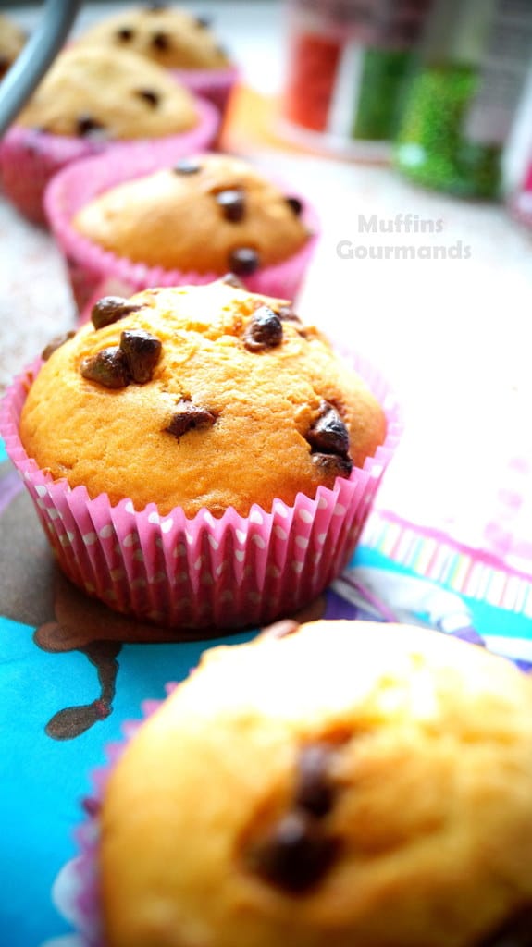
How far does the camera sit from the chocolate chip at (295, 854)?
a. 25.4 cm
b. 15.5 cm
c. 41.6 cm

b

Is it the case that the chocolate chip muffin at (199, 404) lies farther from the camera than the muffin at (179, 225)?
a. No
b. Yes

a

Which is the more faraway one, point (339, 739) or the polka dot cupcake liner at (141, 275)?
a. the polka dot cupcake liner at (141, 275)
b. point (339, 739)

a

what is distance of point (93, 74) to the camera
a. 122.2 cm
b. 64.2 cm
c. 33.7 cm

c

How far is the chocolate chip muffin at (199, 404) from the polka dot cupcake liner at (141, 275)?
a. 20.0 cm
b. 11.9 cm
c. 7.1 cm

c

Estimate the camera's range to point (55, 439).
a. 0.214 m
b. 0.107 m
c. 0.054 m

a

